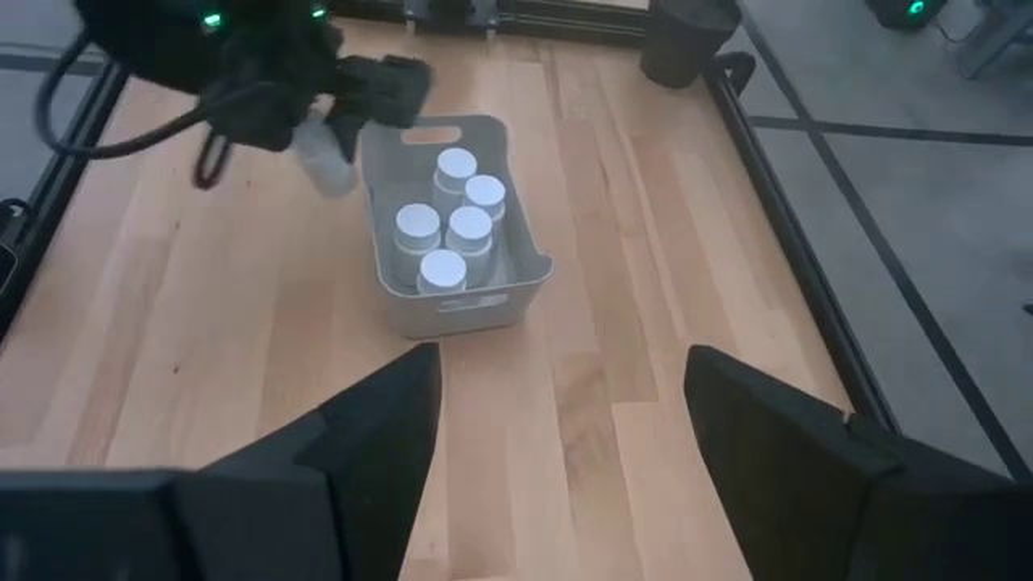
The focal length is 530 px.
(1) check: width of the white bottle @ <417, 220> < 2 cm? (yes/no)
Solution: no
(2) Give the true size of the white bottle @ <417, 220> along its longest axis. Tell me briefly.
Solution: Around 6.2 cm, longest side.
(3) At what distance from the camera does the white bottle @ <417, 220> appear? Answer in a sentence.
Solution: I'd estimate 43.6 cm.
